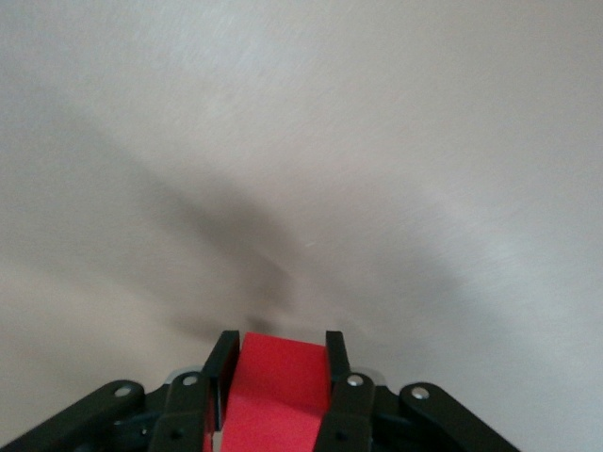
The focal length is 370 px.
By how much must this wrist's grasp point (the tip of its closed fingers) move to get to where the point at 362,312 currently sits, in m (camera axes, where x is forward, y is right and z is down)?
(0.018, 0.039, -0.021)

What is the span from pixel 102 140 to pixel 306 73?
92 mm

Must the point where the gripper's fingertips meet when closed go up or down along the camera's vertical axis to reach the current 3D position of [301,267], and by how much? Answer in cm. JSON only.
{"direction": "up", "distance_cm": 4.4}

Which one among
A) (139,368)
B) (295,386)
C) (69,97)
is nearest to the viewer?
(295,386)

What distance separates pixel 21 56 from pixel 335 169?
136 mm

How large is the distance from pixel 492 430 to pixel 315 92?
13.2 centimetres

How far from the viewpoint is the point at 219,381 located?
0.124m

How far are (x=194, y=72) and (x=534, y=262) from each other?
17.9cm

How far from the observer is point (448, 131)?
15.9 centimetres

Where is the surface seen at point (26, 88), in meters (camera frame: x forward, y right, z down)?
(0.150, -0.115, -0.059)

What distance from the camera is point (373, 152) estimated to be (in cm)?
16.1

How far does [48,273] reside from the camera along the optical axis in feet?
0.565

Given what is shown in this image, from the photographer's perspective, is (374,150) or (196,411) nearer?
(196,411)

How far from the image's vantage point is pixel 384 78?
15.2cm

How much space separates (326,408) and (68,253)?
0.449ft

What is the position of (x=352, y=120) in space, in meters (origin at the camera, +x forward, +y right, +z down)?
(0.157, 0.021, -0.047)

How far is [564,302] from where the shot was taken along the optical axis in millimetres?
182

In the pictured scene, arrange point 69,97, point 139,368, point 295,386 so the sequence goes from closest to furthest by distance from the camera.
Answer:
1. point 295,386
2. point 69,97
3. point 139,368

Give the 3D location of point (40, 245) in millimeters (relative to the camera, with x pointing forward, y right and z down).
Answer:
(168, -123, 7)

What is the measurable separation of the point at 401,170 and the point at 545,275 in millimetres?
90

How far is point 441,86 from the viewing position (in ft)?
0.504

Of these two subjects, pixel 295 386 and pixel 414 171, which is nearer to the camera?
pixel 295 386

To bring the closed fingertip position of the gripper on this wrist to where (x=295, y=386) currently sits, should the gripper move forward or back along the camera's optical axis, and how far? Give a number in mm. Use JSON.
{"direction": "back", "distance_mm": 38}

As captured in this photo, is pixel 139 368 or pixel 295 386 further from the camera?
pixel 139 368

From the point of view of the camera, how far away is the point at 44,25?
144 mm

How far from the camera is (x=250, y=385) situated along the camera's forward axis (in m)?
0.124

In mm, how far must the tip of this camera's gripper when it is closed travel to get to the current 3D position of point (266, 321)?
26
